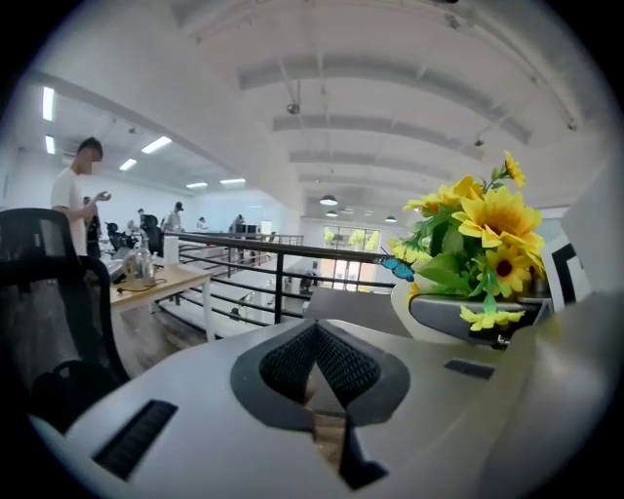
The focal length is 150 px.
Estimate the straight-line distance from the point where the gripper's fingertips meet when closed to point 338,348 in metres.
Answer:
0.030

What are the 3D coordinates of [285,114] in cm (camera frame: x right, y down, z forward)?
(-64.4, -302.0, 265.3)

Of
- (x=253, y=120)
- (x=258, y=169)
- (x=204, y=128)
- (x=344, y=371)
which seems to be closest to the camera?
(x=344, y=371)

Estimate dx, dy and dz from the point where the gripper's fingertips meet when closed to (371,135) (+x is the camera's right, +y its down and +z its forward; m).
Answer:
(1.486, -2.917, 3.009)

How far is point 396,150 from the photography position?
3.479 m

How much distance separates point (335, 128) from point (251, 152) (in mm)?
2042

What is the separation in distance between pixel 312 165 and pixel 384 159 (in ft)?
7.902

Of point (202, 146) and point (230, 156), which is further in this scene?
point (230, 156)

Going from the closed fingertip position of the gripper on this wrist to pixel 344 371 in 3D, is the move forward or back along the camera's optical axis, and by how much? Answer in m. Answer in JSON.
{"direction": "back", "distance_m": 0.034}

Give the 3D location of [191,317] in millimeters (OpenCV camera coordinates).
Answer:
(-1383, 794, 1304)

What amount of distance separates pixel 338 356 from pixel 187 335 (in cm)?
185.9

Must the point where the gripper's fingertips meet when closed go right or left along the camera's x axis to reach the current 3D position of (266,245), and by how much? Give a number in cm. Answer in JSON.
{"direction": "left", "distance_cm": 38.5}

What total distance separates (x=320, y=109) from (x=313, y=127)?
0.584 meters

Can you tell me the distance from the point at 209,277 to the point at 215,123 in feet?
7.278

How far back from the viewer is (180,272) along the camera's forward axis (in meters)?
0.893

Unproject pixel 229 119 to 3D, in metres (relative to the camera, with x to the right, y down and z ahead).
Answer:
(-1.370, -2.095, 1.765)

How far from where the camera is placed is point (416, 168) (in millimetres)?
4001

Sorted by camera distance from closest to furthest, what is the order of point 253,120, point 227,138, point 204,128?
point 204,128 → point 227,138 → point 253,120

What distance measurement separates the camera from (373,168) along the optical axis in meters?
4.446

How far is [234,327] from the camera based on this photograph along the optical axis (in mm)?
1331

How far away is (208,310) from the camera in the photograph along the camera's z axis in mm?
1029

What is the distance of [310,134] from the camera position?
3.346 meters

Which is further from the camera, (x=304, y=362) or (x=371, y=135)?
(x=371, y=135)

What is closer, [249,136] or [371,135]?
[249,136]

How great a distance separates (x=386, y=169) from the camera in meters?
4.338

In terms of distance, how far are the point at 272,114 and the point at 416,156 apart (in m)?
4.097

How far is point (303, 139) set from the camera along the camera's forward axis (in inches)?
139.98
